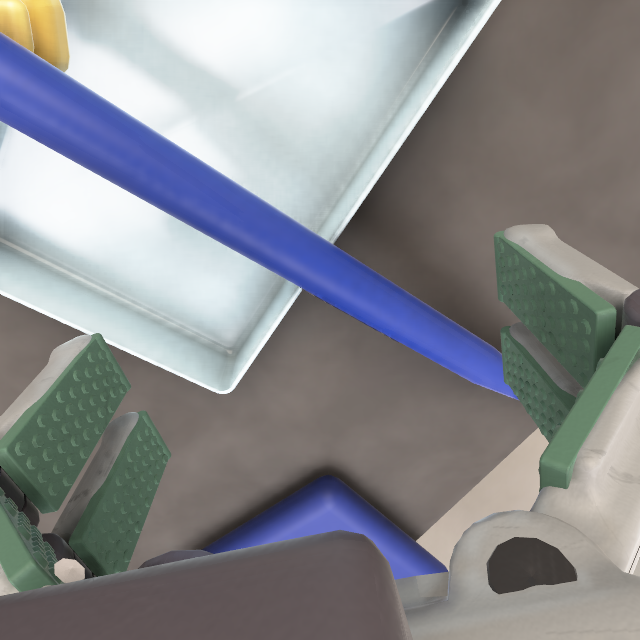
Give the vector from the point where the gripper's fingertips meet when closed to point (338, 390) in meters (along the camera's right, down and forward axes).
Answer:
(0.012, 0.024, 0.090)

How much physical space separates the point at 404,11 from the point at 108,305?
156 mm

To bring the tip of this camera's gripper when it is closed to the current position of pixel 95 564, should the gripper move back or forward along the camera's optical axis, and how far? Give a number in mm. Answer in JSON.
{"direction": "back", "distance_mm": 27}

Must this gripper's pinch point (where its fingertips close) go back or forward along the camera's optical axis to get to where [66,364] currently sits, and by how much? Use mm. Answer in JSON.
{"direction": "back", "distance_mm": 20}

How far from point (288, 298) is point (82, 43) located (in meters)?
0.109

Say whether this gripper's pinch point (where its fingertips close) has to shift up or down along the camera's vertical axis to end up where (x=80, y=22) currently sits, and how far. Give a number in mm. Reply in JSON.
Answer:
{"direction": "up", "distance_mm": 108}

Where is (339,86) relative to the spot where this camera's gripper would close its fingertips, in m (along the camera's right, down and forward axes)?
(0.009, -0.093, 0.022)

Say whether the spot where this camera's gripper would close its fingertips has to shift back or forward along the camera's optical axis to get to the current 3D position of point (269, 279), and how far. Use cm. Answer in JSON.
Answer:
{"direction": "forward", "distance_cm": 5.7}

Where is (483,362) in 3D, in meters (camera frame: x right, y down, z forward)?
(0.066, 0.017, 0.181)

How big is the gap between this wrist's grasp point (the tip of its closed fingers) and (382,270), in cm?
7.3

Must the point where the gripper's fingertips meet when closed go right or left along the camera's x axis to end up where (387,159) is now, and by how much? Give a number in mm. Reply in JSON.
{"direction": "right", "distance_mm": 24}

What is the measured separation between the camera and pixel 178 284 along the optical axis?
19.3 centimetres

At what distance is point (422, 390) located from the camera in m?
0.227

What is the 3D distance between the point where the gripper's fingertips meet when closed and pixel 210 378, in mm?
71

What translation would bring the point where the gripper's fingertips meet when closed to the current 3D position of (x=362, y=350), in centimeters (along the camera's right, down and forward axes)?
(2.3, 0.3, 7.9)

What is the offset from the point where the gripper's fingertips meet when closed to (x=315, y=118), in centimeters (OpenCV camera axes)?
(0.1, -8.4, 2.6)

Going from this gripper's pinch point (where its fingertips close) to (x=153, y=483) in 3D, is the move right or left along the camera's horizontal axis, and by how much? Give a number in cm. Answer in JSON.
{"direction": "left", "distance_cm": 4.9}

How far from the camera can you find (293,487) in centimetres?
26.0

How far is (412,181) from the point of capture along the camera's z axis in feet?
0.577

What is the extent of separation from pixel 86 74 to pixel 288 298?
103 mm
